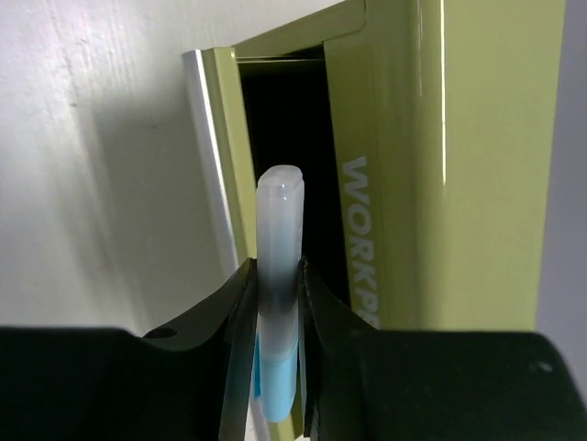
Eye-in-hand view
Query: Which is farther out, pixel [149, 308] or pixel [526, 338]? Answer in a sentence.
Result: In terms of distance to the camera, between pixel [149, 308] and pixel [526, 338] the larger belongs to pixel [149, 308].
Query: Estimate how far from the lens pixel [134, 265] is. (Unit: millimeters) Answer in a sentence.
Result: The camera is separated from pixel [134, 265] by 285 mm.
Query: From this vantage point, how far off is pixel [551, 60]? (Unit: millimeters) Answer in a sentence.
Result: Along the camera's viewing axis, pixel [551, 60] is 207 mm out.
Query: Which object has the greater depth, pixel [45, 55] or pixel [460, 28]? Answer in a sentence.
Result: Out of pixel [45, 55] and pixel [460, 28], the one further from the camera is pixel [45, 55].
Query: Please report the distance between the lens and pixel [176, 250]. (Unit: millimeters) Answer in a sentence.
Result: The depth of pixel [176, 250] is 306 mm.
